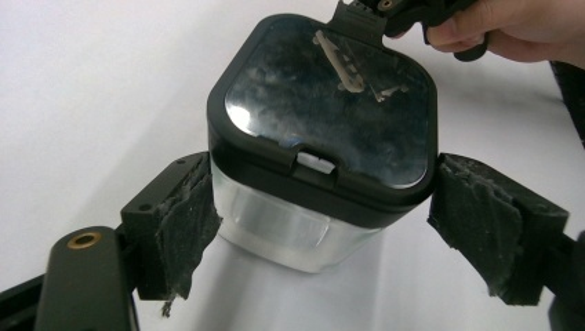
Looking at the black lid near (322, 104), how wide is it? 0.071 m
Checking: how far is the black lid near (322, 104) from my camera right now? 0.102 m
